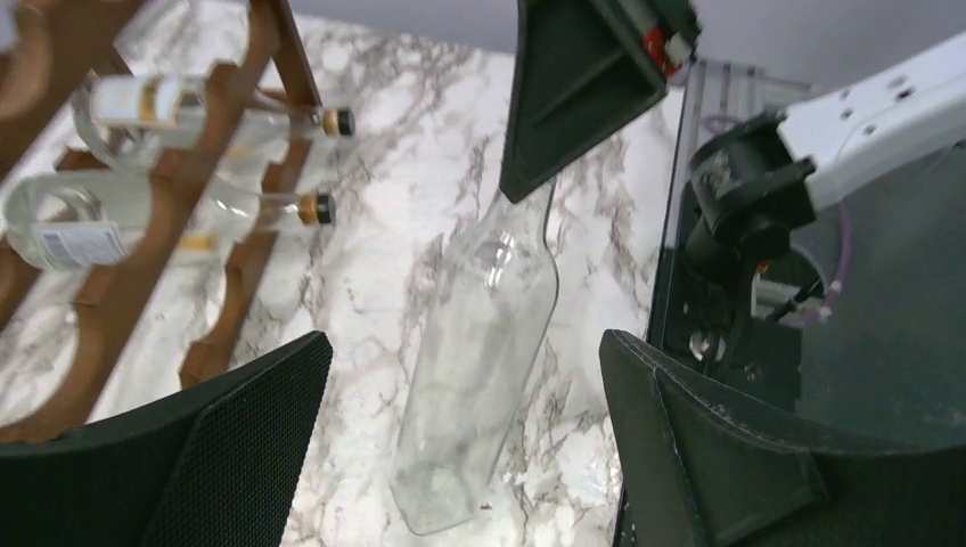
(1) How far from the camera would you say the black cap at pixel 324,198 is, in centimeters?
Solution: 43.0
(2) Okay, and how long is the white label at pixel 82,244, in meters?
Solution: 0.065
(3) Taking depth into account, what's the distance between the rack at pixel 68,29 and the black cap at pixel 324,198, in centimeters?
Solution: 20.6
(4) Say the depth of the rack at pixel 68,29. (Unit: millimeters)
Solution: 241
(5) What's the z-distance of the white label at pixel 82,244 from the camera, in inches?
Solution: 15.7
